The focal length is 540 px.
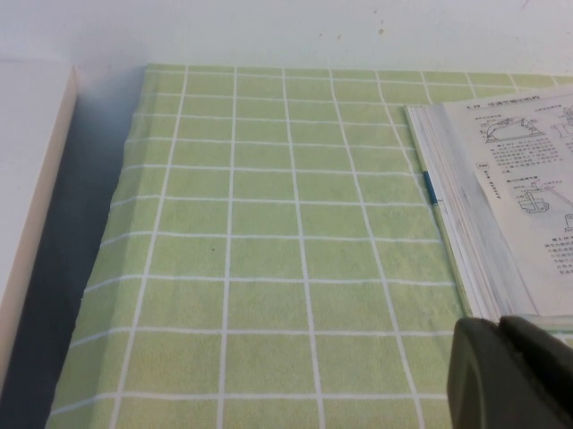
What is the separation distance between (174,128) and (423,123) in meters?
0.234

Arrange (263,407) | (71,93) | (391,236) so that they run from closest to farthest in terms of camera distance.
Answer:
(263,407)
(391,236)
(71,93)

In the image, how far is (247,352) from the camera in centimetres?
30.2

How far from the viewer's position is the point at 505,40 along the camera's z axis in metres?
0.594

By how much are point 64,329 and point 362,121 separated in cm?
54.2

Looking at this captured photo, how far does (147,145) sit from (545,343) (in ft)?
1.344

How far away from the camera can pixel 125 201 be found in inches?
15.98

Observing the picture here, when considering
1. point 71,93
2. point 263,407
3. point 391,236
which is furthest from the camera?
point 71,93

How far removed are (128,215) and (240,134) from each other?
0.464 ft

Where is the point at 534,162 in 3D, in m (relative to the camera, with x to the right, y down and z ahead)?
(0.207, -0.049, 0.450)

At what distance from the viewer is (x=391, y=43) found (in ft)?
1.933

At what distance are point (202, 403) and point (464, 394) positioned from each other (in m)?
0.198

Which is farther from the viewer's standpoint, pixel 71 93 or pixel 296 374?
pixel 71 93

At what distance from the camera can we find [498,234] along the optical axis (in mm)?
386

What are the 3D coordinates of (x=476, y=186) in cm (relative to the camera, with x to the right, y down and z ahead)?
(15.4, -2.8, 43.4)

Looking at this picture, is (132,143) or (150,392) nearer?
(150,392)

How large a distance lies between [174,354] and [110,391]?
0.037 meters

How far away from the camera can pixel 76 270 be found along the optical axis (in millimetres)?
754

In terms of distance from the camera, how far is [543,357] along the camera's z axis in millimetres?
92

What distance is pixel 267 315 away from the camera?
0.323m

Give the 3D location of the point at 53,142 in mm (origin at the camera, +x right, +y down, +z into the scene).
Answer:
(-199, -69, 473)

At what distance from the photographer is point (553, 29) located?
1.924 feet
